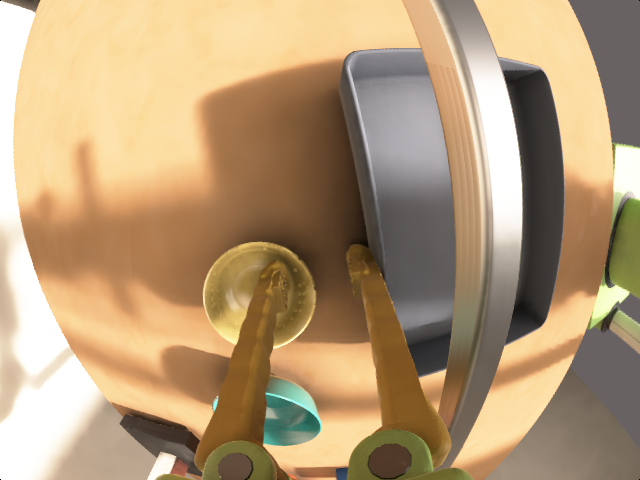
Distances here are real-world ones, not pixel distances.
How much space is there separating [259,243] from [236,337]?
0.069m

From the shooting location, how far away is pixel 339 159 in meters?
0.163

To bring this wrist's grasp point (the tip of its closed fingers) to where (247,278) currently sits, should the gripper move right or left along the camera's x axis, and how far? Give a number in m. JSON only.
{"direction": "left", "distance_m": 0.053}

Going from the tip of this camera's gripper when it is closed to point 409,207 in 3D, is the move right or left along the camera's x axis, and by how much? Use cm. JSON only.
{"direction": "right", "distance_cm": 6.4}

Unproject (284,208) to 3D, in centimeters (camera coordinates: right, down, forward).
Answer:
(-2.6, -2.3, 17.3)

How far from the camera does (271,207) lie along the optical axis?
17.3 cm

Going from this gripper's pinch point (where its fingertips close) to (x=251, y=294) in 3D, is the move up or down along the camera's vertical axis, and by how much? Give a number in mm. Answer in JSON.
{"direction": "down", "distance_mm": 20}

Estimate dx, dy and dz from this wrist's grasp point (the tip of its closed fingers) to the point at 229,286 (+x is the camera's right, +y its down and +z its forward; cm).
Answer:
(-6.6, 1.3, -0.4)

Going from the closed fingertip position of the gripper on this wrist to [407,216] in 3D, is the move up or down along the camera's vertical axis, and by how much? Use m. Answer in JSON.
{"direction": "up", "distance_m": 0.038}

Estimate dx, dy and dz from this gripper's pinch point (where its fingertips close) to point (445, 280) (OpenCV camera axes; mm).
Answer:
(104, 11, 4)

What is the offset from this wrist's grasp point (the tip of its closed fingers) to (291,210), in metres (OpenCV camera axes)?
(-0.019, -0.043, 0.001)

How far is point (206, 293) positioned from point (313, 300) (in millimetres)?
72

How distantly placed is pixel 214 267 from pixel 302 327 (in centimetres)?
7.2

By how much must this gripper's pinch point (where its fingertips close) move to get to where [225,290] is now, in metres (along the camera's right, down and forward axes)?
(-0.068, 0.016, -0.006)

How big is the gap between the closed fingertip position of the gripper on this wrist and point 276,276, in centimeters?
3.4

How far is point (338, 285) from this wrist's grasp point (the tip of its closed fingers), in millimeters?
28

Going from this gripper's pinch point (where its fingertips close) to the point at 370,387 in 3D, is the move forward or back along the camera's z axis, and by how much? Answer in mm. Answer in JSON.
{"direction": "forward", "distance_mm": 52}

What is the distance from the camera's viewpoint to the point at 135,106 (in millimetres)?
147

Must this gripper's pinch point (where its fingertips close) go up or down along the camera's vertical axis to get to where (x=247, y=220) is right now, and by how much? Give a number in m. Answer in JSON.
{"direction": "up", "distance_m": 0.036}

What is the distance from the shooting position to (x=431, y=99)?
0.138 m
